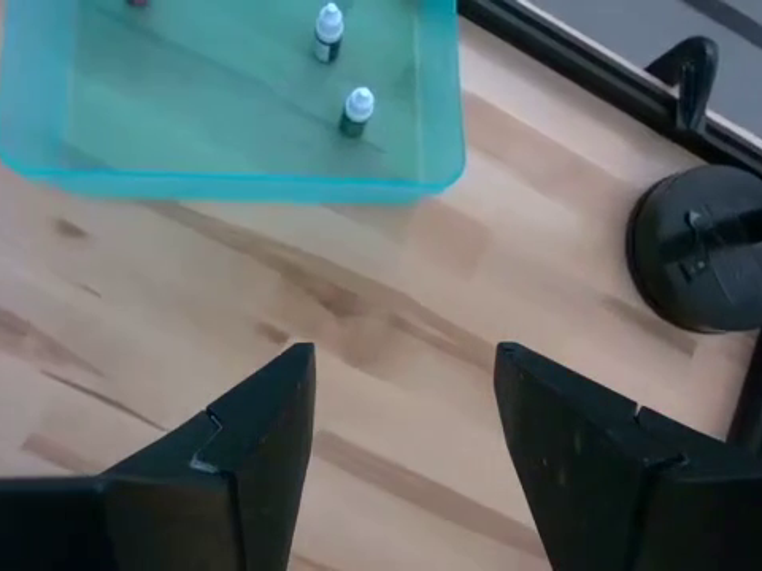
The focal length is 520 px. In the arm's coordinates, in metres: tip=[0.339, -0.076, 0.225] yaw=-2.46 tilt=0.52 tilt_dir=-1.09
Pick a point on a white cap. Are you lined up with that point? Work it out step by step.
White cap: pixel (361, 97)
Going straight down, the gripper lands at: (343, 363)
Gap right in the picture ≈ 0.006 m
Gap up in the picture ≈ 0.165 m
Picture right, in the arm's axes = (cos(yaw), sin(yaw)) = (cos(-2.46), sin(-2.46)) = (-0.777, -0.630)
Picture up, in the arm's axes = (-sin(yaw), cos(yaw)) = (0.630, -0.777)
Move = gap right × picture right + gap up × picture up = 0.006 × (-0.777, -0.630) + 0.165 × (0.630, -0.777) = (0.099, -0.132) m
New position = tip + move = (0.339, -0.076) + (0.099, -0.132) = (0.438, -0.208) m
Distance to move = √(0.099² + (-0.132)²) = 0.165 m
Lined up (within 0.02 m)? 0.165 ≥ 0.02, so no
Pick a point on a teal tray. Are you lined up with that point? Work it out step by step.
Teal tray: pixel (170, 100)
Going straight down, the gripper lands at: (343, 363)
Gap right in the picture ≈ -0.119 m
Gap up in the picture ≈ 0.175 m
Picture right, in the arm's axes = (cos(yaw), sin(yaw)) = (cos(-2.46), sin(-2.46)) = (-0.777, -0.630)
Picture up, in the arm's axes = (-sin(yaw), cos(yaw)) = (0.630, -0.777)
Move = gap right × picture right + gap up × picture up = -0.119 × (-0.777, -0.630) + 0.175 × (0.630, -0.777) = (0.203, -0.061) m
New position = tip + move = (0.339, -0.076) + (0.203, -0.061) = (0.542, -0.137) m
Distance to move = √(0.203² + (-0.061)²) = 0.212 m
Lined up (within 0.02 m)? 0.212 ≥ 0.02, so no
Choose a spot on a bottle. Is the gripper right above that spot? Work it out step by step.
Bottle: pixel (329, 29)
Going straight down, the gripper lands at: (343, 363)
Gap right in the picture ≈ -0.014 m
Gap up in the picture ≈ 0.214 m
Picture right, in the arm's axes = (cos(yaw), sin(yaw)) = (cos(-2.46), sin(-2.46)) = (-0.777, -0.630)
Picture up, in the arm's axes = (-sin(yaw), cos(yaw)) = (0.630, -0.777)
Move = gap right × picture right + gap up × picture up = -0.014 × (-0.777, -0.630) + 0.214 × (0.630, -0.777) = (0.146, -0.157) m
New position = tip + move = (0.339, -0.076) + (0.146, -0.157) = (0.485, -0.233) m
Distance to move = √(0.146² + (-0.157)²) = 0.214 m
Lined up (within 0.02 m)? 0.214 ≥ 0.02, so no
